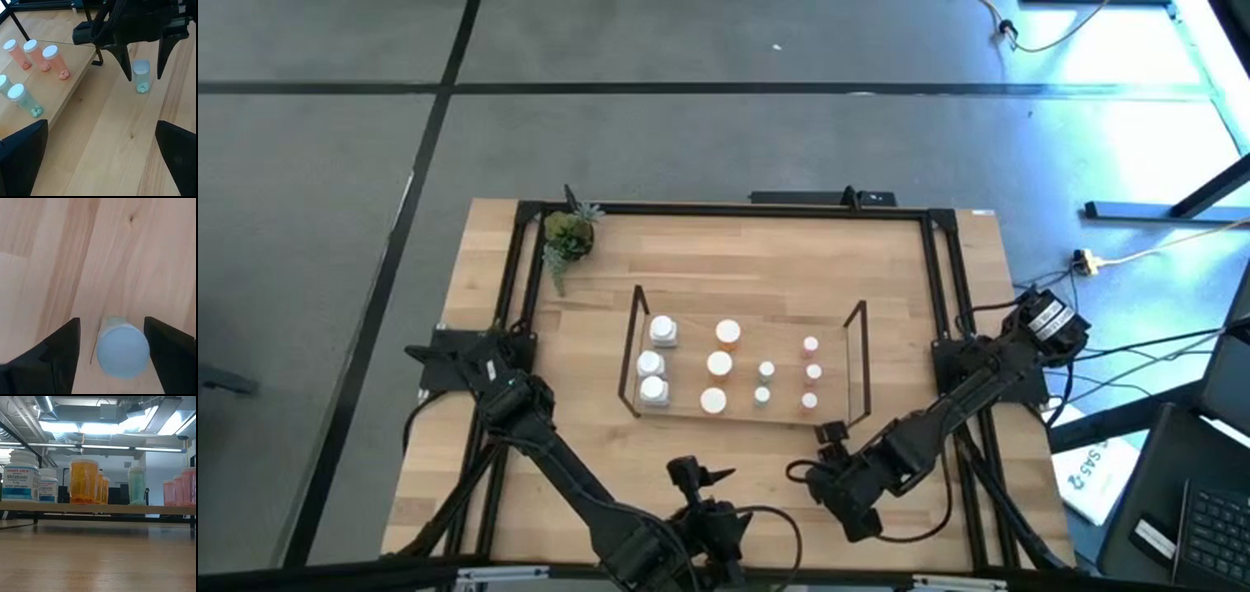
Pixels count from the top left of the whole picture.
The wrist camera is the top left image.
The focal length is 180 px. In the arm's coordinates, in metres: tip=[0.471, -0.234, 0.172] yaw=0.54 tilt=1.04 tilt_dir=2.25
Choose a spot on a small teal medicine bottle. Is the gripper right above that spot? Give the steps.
Small teal medicine bottle: at (142, 76)
Going straight down, the gripper lands at: (123, 189)
Error right in the picture ≈ 0.053 m
Error up in the picture ≈ 0.144 m
Picture right, in the arm's axes = (cos(yaw), sin(yaw)) = (cos(0.54), sin(0.54)) = (0.858, 0.514)
Picture up, in the arm's axes = (-sin(yaw), cos(yaw)) = (-0.514, 0.858)
Move = error right * picture right + error up * picture up = 0.053 * (0.858, 0.514) + 0.144 * (-0.514, 0.858) = (-0.029, 0.151) m
Target = tip + move = (0.471, -0.234) + (-0.029, 0.151) = (0.442, -0.083) m
Length of the move = sqrt((-0.029)^2 + 0.151^2) = 0.154 m
Lined up (within 0.02 m)? 0.154 >= 0.02, so no
